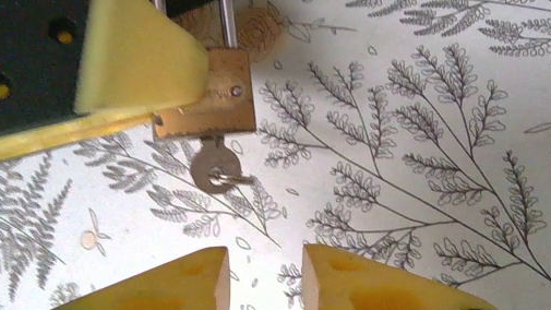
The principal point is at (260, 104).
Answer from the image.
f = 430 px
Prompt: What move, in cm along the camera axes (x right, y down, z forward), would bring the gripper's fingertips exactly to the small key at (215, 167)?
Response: (-1.4, -1.8, 2.7)

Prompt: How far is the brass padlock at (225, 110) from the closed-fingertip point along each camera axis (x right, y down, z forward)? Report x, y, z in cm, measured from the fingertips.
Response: (-1.1, -3.4, 2.6)

